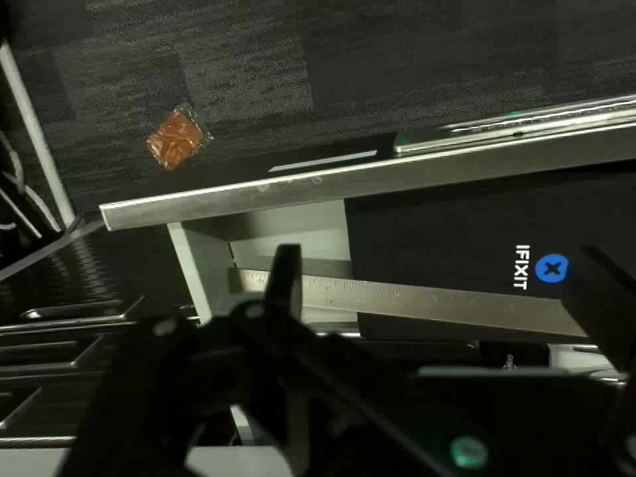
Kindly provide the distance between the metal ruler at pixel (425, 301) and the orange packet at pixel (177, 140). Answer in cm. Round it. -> 96 cm
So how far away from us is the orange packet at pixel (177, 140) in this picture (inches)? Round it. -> 45 in
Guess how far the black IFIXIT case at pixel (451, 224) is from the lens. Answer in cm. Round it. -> 32 cm
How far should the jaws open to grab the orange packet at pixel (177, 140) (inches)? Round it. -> 4 in
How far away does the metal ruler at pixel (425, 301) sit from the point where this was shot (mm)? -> 335 mm
